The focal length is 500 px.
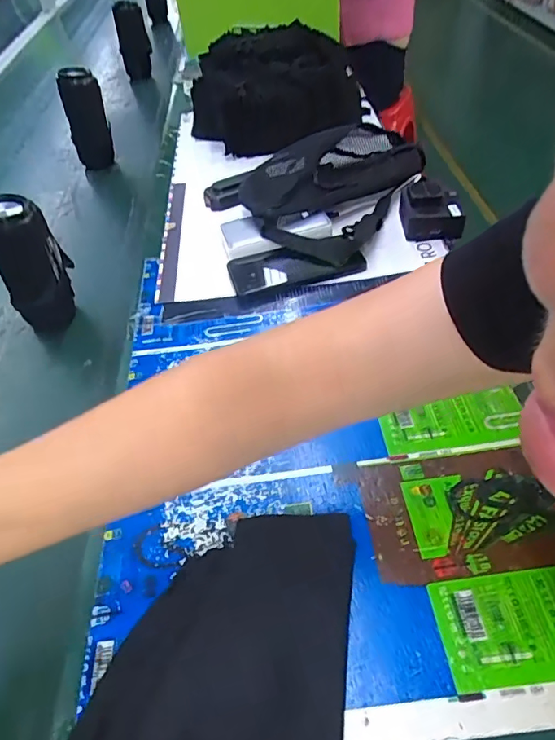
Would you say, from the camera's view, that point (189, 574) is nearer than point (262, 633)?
No

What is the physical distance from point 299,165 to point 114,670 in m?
0.662

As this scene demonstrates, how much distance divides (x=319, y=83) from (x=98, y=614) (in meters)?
0.771

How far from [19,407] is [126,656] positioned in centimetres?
31.9

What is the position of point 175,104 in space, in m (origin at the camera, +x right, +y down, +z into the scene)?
(-0.197, -0.510, 0.986)

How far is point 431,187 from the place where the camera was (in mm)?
622

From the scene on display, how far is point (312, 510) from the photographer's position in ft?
1.294

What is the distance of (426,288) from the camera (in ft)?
0.850

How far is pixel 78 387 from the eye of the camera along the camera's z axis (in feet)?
1.836

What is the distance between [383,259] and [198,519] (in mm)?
378

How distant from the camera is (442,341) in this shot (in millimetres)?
256

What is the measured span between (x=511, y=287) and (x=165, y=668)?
30.3 centimetres

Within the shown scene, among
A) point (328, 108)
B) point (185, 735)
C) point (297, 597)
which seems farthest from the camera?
point (328, 108)

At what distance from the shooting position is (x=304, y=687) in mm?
307

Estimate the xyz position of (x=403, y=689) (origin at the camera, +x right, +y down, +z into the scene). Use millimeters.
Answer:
(79, 201, 303)

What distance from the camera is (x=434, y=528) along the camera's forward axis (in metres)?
0.373

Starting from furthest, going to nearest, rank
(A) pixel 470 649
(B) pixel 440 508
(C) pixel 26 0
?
(C) pixel 26 0, (B) pixel 440 508, (A) pixel 470 649

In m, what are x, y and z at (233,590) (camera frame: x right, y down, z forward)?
(-0.031, 0.157, 0.348)

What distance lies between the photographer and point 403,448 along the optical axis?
1.389 feet

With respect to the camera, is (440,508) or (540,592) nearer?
(540,592)

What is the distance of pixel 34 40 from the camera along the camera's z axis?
1.422m

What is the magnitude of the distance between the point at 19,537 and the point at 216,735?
0.538ft

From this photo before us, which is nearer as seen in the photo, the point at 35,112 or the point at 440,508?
the point at 440,508
